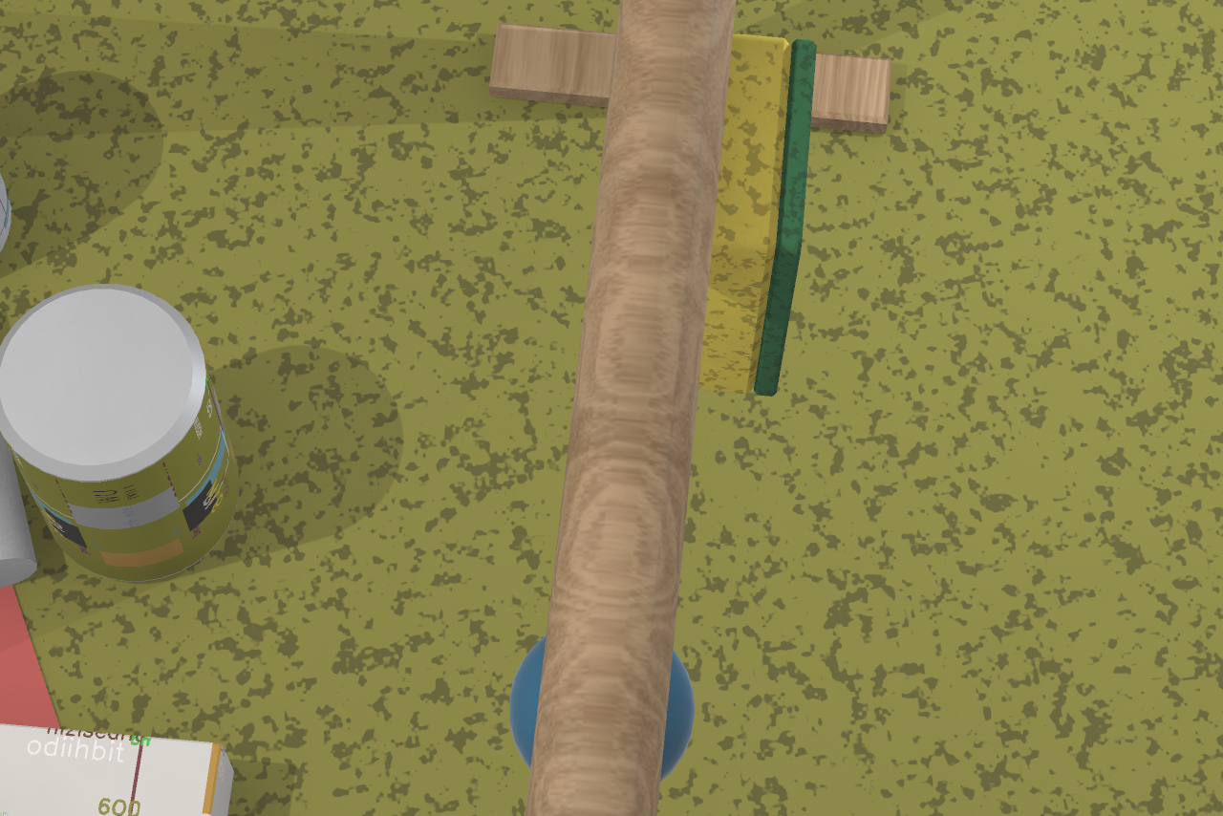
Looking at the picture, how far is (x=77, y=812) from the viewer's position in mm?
941

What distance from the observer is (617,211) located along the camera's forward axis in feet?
2.03

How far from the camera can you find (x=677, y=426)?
1.967ft

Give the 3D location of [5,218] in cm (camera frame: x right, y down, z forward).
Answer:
(-23.5, -7.4, 105.8)

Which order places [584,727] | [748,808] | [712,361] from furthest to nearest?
[748,808] → [712,361] → [584,727]

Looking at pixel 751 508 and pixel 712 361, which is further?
pixel 751 508

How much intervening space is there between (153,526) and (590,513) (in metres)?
0.41

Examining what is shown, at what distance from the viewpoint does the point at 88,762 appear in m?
0.95

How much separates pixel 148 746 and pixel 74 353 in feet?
0.46

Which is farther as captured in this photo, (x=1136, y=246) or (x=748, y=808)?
(x=1136, y=246)

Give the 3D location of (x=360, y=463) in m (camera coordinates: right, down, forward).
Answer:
(-0.096, 0.021, 1.037)

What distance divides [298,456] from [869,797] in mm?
251

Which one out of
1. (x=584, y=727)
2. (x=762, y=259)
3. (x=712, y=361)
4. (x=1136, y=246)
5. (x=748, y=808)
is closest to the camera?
(x=584, y=727)

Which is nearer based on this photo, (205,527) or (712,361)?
(712,361)

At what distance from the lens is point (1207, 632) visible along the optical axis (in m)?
1.01

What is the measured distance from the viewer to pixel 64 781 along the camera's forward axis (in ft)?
3.10

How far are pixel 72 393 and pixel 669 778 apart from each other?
0.26m

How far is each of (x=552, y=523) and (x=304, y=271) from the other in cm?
14.4

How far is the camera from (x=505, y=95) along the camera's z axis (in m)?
1.10

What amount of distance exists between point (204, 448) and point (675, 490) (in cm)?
39.1

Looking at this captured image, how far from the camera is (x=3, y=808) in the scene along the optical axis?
0.94 meters

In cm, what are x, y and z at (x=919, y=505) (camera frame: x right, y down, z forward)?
(11.7, 3.7, 103.3)

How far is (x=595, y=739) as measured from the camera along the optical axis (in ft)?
1.86
